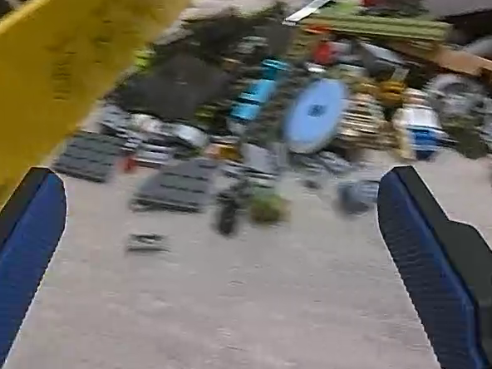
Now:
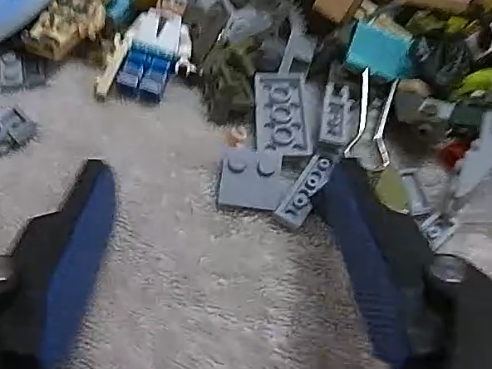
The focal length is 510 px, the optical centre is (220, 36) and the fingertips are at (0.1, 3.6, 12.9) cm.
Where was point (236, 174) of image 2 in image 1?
out of view
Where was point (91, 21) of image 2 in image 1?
[375, 119]
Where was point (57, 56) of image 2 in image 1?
[350, 146]
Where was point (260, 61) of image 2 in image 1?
[479, 119]
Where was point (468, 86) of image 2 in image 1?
out of view
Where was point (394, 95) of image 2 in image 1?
out of view
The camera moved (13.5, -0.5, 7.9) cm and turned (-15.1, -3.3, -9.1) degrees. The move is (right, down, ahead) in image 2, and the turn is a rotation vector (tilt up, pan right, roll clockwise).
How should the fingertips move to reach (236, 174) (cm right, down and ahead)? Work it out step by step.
Same point in image 1: out of view, so can't triangulate
Depth ≈ 13.4 cm
Right of the camera = (x - centre x) * depth / focal length = (236 - 220) * 13.4 / 510 = 0.4 cm
Down from the camera = (y - centre y) * depth / focal length = (174 - 36) * 13.4 / 510 = 3.6 cm
Offset = (right, down, depth) - fingertips = (0.4, 3.6, 13.4) - (0.1, 3.6, 12.9) = (0.3, 0.0, 0.5) cm
Between the fingers? yes
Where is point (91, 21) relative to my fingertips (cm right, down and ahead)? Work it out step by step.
Same point in image 1: (375, 119)
Lens distortion: small
Corrected for the turn = (375, 119) rotated by (15.1, 3.3, 9.1) degrees = (401, 10)
Disparity in x = 401 - 91 = 310 px
Pixels from centre = 401 - 220 = 181 px
Depth = (focal length * move right - pixels from centre * move ahead) / disparity = (510 * 13.5 - 181 * 7.9) / 310 = (6885 - 1429.9) / 310 = 5455.1 / 310 = 17.6 cm
Right of the camera = (x - centre x) * depth / focal length = (91 - 220) * 17.6 / 510 = -4.5 cm
Down from the camera = (y - centre y) * depth / focal length = (21 - 36) * 17.6 / 510 = -0.5 cm
Offset = (right, down, depth) - fingertips = (-4.5, -0.5, 17.6) - (0.1, 3.6, 12.9) = (-4.6, -4.1, 4.7) cm
Between the fingers? no
